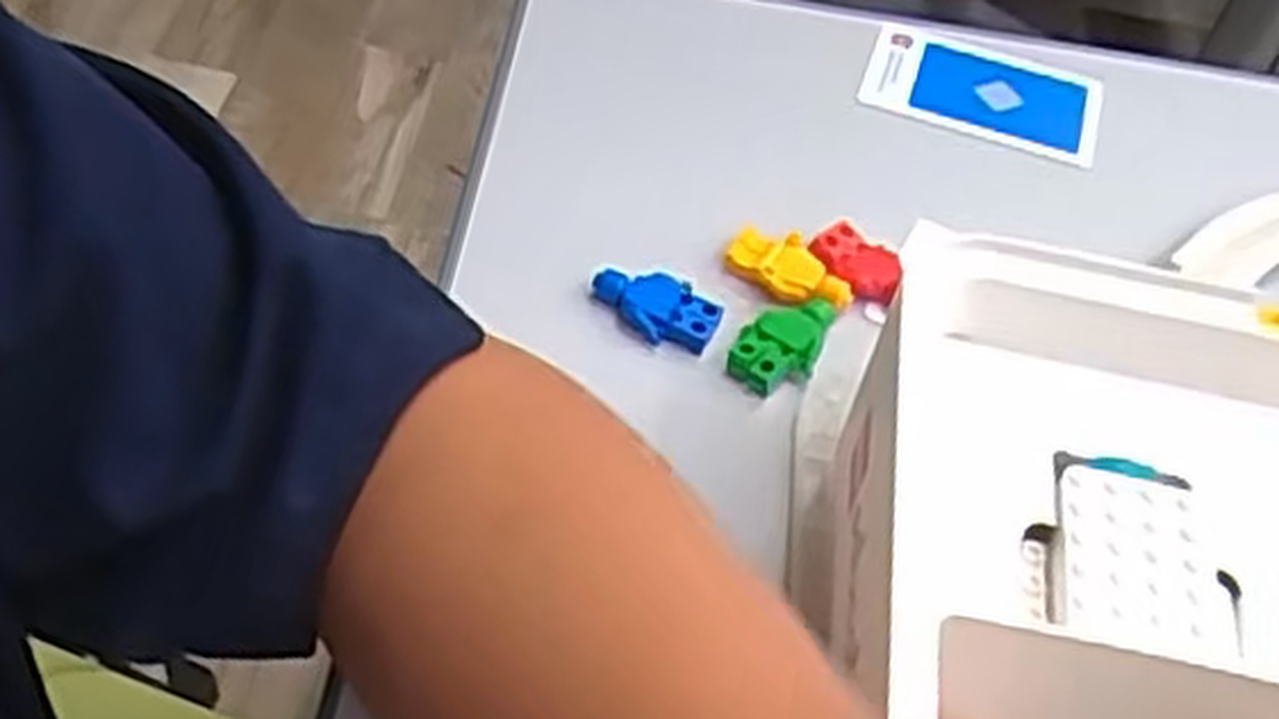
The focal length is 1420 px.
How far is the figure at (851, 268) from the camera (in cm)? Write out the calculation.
Endpoints: (811, 237), (897, 290)
Real span ≈ 3.2 cm
Apparent span = √((897 − 811)² + (290 − 237)²) = 101 px
Distance from the camera = focal length × real span ÷ apparent span = 1420 × 3.2 ÷ 101 = 45.0 cm
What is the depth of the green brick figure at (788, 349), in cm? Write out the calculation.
Endpoints: (804, 303), (760, 397)
Real span ≈ 3.1 cm
Apparent span = √((804 − 760)² + (397 − 303)²) = 104 px
Distance from the camera = focal length × real span ÷ apparent span = 1420 × 3.1 ÷ 104 = 42.3 cm
